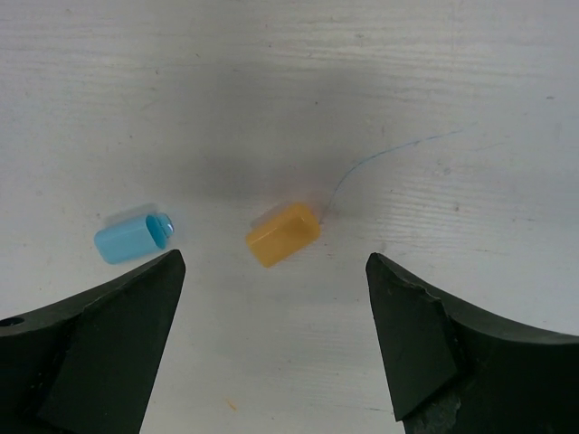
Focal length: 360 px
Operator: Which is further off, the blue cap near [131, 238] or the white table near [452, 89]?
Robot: The blue cap sits farther back.
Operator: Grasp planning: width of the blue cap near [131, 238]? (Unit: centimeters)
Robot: That'd be about 2.5 cm.
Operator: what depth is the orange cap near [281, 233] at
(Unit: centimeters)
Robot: Roughly 20.0 cm from the viewpoint.
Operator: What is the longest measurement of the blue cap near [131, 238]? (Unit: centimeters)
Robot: It comes to about 4.7 cm.
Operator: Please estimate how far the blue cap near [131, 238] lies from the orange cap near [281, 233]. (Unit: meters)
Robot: Approximately 0.091 m.
